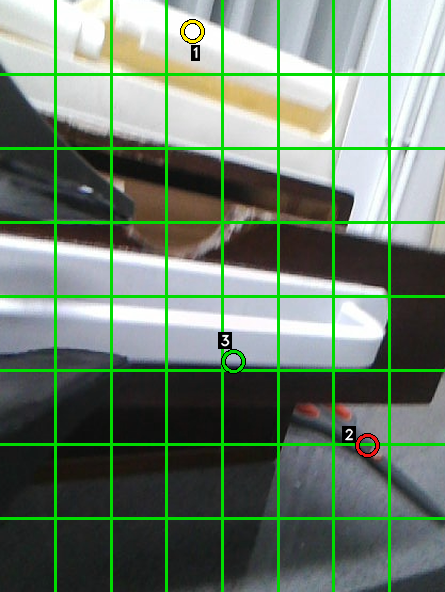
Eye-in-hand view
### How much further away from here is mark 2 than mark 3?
11.4 in.

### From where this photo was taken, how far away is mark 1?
11.3 in.

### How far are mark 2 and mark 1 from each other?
13.6 in.

